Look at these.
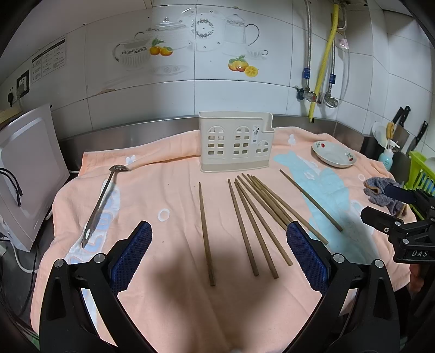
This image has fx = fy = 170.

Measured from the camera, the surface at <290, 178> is 408 millimetres away.
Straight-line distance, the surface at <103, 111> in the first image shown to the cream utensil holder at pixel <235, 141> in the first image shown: 393 millimetres.
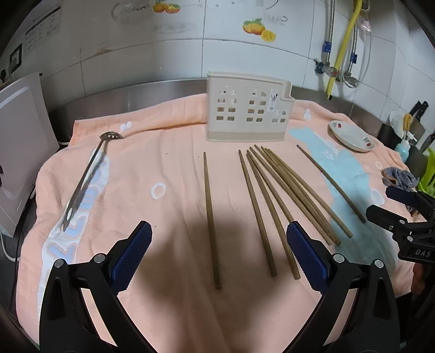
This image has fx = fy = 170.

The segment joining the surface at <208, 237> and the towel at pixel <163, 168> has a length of 147 millimetres.
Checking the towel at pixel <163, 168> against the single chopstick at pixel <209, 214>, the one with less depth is the single chopstick.
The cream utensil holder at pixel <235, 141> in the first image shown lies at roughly 391 millimetres from the camera.
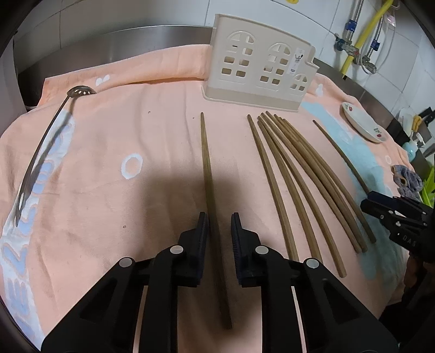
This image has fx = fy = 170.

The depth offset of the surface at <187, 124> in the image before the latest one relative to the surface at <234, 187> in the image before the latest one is 142 millimetres.
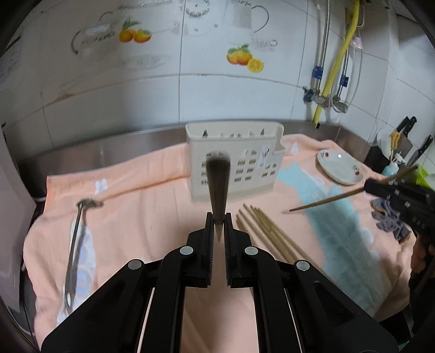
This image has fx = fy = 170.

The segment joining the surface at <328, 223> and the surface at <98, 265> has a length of 455 millimetres.
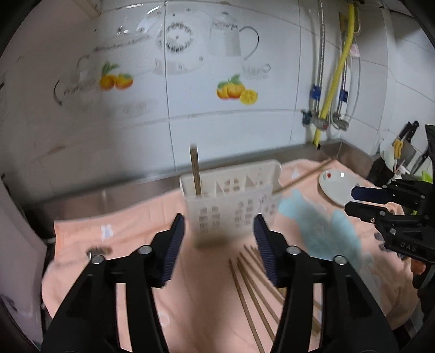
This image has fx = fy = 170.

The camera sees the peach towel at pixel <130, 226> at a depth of 324 millimetres.
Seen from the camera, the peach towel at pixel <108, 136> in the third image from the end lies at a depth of 164 millimetres.
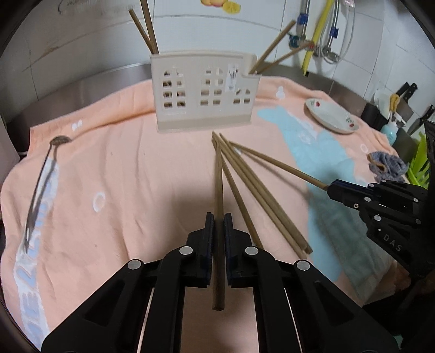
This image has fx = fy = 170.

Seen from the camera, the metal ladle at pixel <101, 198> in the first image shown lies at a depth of 294 millimetres.
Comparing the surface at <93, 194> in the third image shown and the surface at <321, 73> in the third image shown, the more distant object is the surface at <321, 73> in the third image shown.
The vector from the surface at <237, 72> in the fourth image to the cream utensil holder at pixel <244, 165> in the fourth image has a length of 219 millimetres.
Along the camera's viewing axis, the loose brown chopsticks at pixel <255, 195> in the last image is 211 millimetres out.
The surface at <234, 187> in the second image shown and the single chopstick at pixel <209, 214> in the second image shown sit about 64 millimetres from each other.
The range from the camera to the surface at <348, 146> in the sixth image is 334 millimetres.
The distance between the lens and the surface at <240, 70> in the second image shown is 387 millimetres.
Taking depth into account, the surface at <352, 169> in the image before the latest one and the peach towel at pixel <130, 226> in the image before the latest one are 778 millimetres apart.
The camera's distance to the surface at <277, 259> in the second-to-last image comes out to 74 millimetres.
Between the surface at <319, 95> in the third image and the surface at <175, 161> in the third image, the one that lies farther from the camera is the surface at <319, 95> in the third image.
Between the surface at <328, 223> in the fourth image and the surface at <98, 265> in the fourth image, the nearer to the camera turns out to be the surface at <98, 265> in the fourth image.
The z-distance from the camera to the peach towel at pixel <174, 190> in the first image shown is 359 millimetres.
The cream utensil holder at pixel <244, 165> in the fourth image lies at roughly 295 millimetres from the camera.
